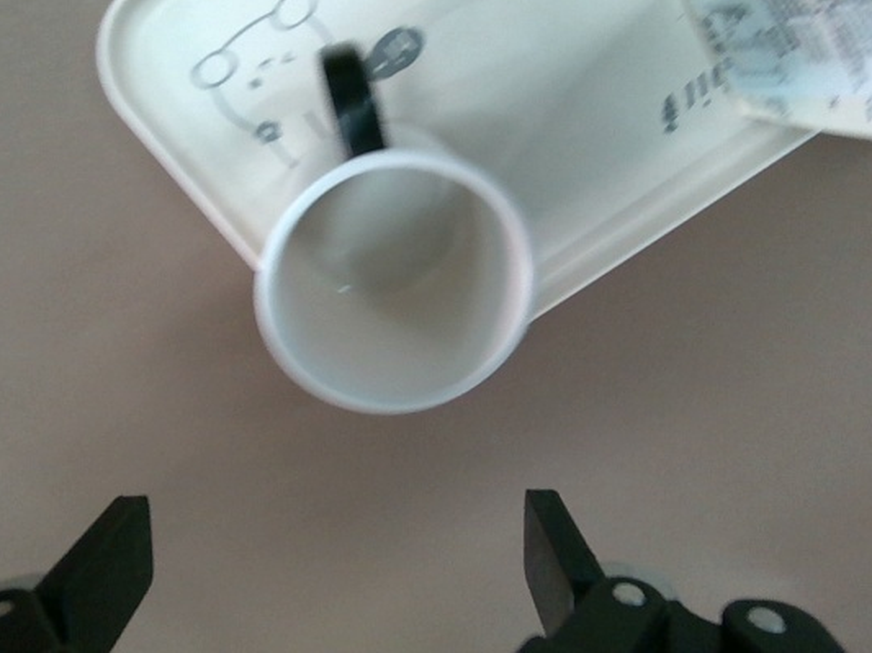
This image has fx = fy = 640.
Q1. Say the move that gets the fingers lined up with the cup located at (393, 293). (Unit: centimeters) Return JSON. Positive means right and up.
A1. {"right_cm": 1.6, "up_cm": 3.7}

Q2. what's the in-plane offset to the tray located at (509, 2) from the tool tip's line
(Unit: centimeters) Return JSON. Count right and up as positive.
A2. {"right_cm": 6.4, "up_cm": 16.3}

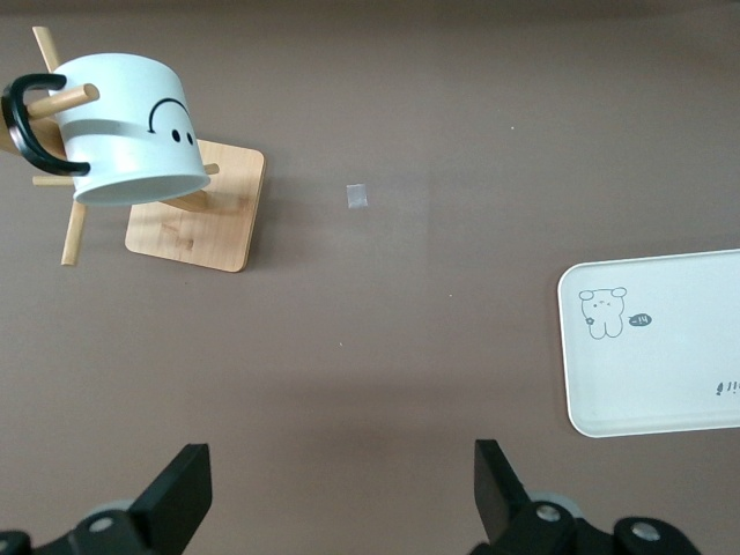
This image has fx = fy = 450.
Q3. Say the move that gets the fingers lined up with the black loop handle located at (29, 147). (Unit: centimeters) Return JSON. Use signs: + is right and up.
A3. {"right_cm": -19.2, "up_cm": 13.3}

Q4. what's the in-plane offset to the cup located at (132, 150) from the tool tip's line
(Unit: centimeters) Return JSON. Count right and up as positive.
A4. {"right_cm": -15.2, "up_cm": 13.8}

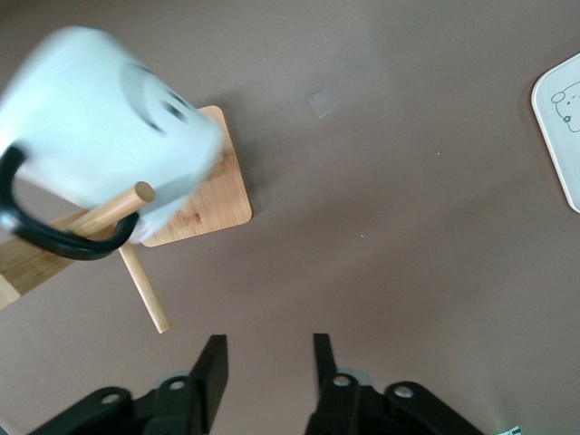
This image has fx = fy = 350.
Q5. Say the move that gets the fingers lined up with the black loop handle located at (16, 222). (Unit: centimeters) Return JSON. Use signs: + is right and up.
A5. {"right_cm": -10.3, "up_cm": 6.3}

